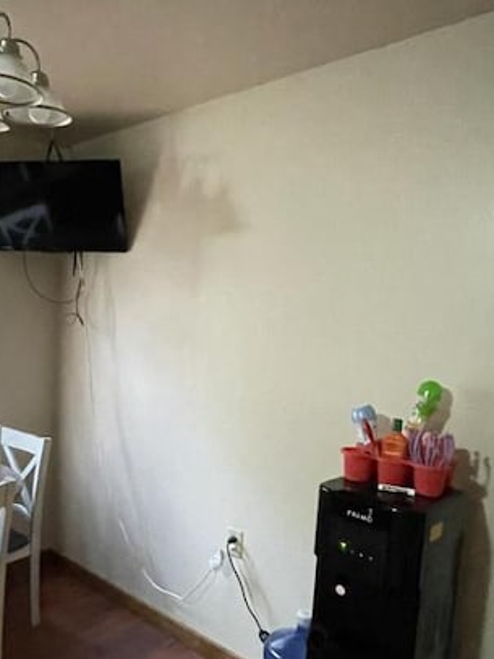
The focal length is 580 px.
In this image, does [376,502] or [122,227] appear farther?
[122,227]

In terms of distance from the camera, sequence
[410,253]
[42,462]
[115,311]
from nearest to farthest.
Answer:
1. [410,253]
2. [42,462]
3. [115,311]

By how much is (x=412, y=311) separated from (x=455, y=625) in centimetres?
99

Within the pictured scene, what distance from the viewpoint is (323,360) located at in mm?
2207

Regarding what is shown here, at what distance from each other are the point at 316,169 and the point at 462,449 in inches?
43.1

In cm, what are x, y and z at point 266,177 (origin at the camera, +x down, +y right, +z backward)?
(-58, 5, -238)

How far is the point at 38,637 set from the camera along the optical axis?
2.45m

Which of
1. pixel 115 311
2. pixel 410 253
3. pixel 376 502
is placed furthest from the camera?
pixel 115 311

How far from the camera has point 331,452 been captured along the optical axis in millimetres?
2184

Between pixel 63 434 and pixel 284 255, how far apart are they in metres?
1.76

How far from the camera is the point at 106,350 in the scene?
9.80ft

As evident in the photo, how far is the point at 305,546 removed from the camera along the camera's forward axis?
7.30 feet

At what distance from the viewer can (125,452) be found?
288 cm

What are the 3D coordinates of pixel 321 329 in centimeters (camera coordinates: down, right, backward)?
(1, 25, -221)

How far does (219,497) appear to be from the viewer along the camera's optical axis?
8.16ft

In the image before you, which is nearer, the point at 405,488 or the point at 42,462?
the point at 405,488

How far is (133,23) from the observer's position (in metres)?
1.90

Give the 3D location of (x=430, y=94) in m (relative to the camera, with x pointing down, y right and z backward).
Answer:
(-0.72, 0.55, -2.02)

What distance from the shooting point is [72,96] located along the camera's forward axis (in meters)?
2.47

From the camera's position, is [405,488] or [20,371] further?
[20,371]

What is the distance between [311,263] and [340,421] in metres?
0.59

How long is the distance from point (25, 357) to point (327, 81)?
6.66 ft

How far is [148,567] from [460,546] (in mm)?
1544
